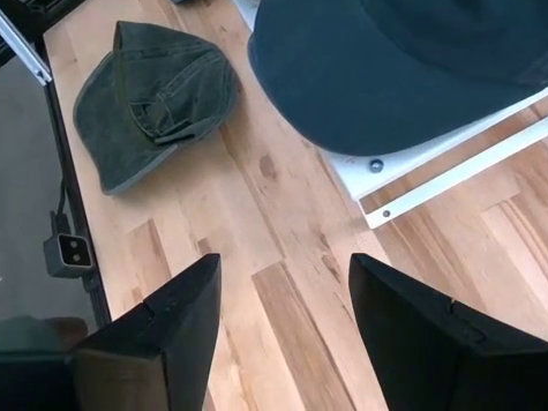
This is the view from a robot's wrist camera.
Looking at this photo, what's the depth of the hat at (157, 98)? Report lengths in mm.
Around 480 mm.
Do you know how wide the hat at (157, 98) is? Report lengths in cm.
Around 21.7 cm.
